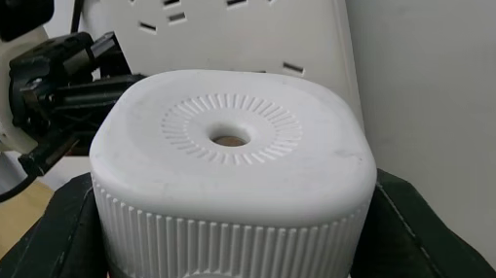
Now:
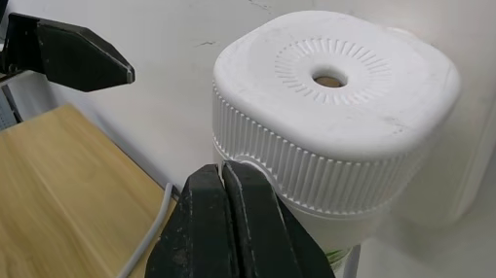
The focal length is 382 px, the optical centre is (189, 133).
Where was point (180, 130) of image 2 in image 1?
hidden
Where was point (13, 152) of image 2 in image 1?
out of view
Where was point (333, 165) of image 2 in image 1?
moved
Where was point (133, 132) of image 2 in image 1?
hidden
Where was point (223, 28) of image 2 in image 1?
hidden
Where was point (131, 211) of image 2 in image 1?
hidden
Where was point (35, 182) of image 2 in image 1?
hidden
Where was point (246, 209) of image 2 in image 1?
on the gripper
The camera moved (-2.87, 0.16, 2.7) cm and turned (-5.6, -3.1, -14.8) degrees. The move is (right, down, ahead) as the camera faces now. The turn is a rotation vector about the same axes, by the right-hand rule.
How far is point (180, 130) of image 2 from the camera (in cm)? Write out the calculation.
In image 1: hidden, so can't triangulate
Depth ≈ 36.1 cm
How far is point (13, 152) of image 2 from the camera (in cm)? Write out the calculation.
In image 1: out of view, so can't triangulate
Depth ≈ 51.6 cm
